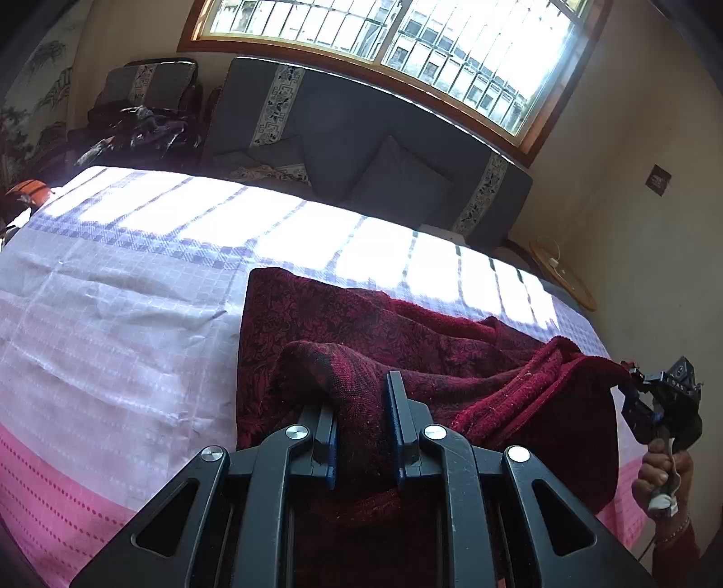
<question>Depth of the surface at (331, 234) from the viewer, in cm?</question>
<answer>It's roughly 39.2 centimeters from the lens.</answer>
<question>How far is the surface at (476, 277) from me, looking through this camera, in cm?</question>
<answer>About 48.1 centimeters from the camera.</answer>
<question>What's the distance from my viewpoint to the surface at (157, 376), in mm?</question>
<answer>Maybe 168 millimeters.</answer>
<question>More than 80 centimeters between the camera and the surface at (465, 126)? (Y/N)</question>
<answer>Y</answer>
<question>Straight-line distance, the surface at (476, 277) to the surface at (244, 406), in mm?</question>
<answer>I'd say 444 millimeters.</answer>
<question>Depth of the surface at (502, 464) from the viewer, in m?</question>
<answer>It's 0.065 meters away.</answer>
